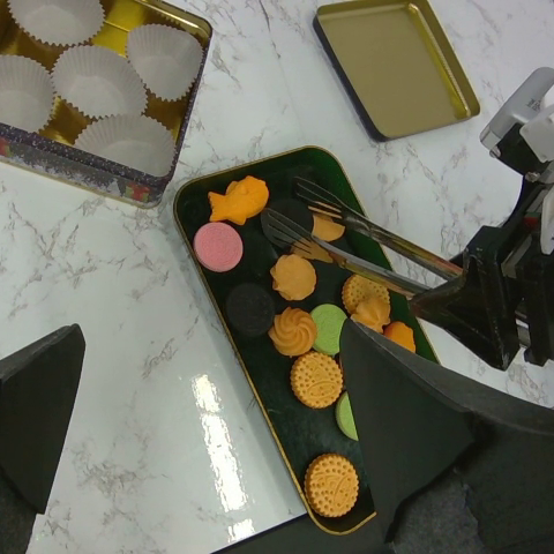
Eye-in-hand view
[request] If the gripper slid straight sideways into the paper cup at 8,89, which side of the paper cup, as the camera sees it, would not take the hit, right or left?
[reply] left
[request] In the camera's view, shifting the gripper which way, right or left, would widen the sideways gap to the paper cup?
[reply] right
[request] Would shifting the round orange cookie at 331,479 a little to the right in the picture bring it closer to the pink cookie at 219,247 there?
[reply] no
